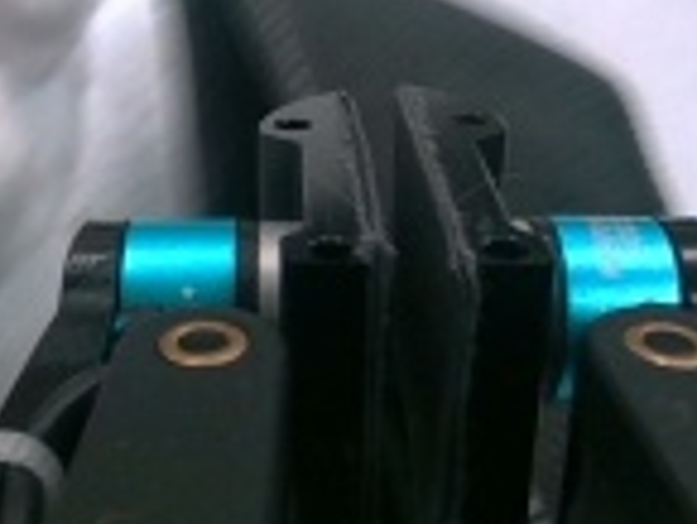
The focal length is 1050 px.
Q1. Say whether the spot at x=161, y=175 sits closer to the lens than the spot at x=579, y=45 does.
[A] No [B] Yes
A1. B

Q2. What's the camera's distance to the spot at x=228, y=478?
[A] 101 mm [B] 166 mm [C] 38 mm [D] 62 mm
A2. D

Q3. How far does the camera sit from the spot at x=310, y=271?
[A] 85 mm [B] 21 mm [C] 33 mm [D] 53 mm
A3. A

